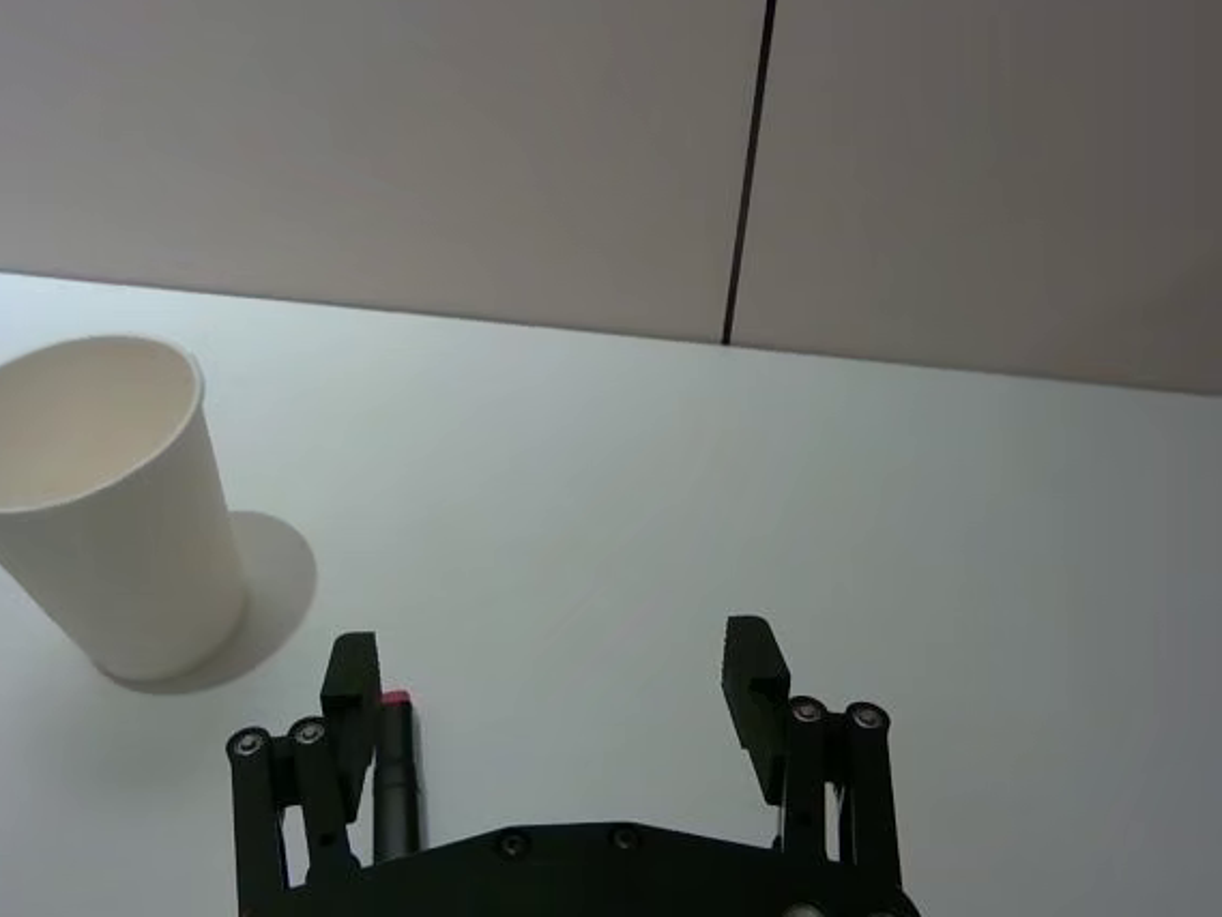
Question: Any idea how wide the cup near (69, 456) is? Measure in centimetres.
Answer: Somewhere near 8.3 centimetres.

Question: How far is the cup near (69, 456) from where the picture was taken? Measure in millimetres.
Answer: 316 millimetres, roughly.

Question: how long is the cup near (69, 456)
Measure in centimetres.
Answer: 12.5 centimetres, roughly.

